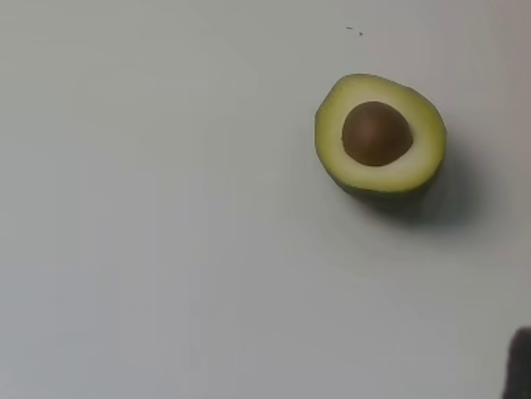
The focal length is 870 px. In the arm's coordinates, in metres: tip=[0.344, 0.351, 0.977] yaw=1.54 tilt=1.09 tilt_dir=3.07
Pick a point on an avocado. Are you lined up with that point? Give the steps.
Avocado: at (381, 133)
Going straight down, the gripper lands: below the picture
Gap right in the picture: about 0.104 m
Gap up in the picture: about 0.211 m
Picture right, in the arm's axes = (cos(yaw), sin(yaw)) = (cos(1.54), sin(1.54)) = (0.031, 1.000)
Picture up, in the arm's axes = (-sin(yaw), cos(yaw)) = (-1.000, 0.031)
Move = gap right * picture right + gap up * picture up = 0.104 * (0.031, 1.000) + 0.211 * (-1.000, 0.031) = (-0.208, 0.111) m
Goal = tip + move = (0.344, 0.351) + (-0.208, 0.111) = (0.136, 0.462) m
Length of the move = sqrt((-0.208)^2 + 0.111^2) = 0.236 m
Lined up (within 0.02 m)? 0.236 >= 0.02, so no
